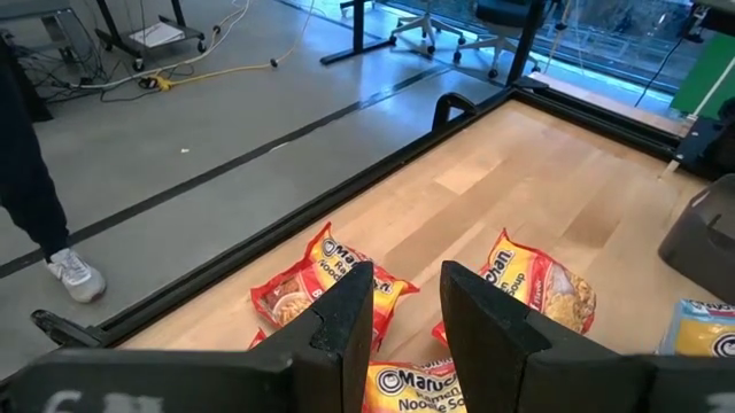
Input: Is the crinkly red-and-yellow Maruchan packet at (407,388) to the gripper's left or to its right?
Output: That's right.
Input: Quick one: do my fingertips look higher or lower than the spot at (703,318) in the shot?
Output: The fingertips are higher in the shot.
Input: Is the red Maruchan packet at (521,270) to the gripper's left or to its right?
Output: That's right.
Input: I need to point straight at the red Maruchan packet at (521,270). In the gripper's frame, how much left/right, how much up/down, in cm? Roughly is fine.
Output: The sideways and vertical offset from the gripper's axis to the red Maruchan packet at (521,270) is 14 cm right and 13 cm down.
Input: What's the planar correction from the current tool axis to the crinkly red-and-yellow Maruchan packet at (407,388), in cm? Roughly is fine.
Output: To center the crinkly red-and-yellow Maruchan packet at (407,388) on the tool axis, the gripper moves 2 cm right and 18 cm down.
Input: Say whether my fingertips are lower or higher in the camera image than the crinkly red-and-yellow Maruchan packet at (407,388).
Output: In the camera image, the fingertips appear higher than the crinkly red-and-yellow Maruchan packet at (407,388).
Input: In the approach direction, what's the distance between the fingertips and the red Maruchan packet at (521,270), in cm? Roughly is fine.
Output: 23 cm in the pointing direction.
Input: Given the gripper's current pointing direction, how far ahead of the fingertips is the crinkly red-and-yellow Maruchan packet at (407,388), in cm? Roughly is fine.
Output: The crinkly red-and-yellow Maruchan packet at (407,388) is 13 cm ahead.
